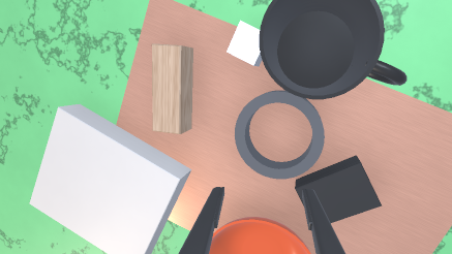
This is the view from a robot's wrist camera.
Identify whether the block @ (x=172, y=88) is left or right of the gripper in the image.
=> left
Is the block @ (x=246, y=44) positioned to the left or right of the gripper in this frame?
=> left
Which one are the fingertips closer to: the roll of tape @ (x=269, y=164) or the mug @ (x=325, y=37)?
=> roll of tape
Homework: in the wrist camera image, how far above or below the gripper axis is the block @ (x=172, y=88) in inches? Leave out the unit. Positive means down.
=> -0.5
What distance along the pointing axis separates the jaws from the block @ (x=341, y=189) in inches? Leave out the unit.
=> 4.1
